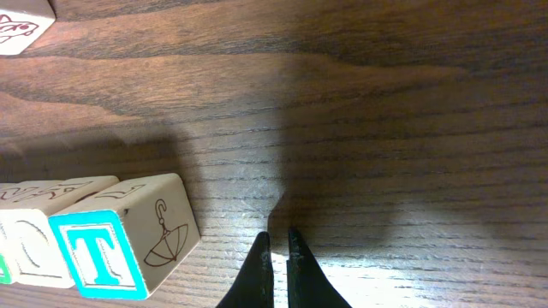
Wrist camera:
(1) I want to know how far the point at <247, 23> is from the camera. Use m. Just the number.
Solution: 0.082
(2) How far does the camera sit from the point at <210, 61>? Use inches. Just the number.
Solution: 3.5
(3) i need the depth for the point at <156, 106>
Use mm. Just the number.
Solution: 99
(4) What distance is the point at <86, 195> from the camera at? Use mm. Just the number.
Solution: 101
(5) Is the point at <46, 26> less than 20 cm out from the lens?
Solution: yes
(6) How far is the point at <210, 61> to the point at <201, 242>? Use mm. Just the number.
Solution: 69
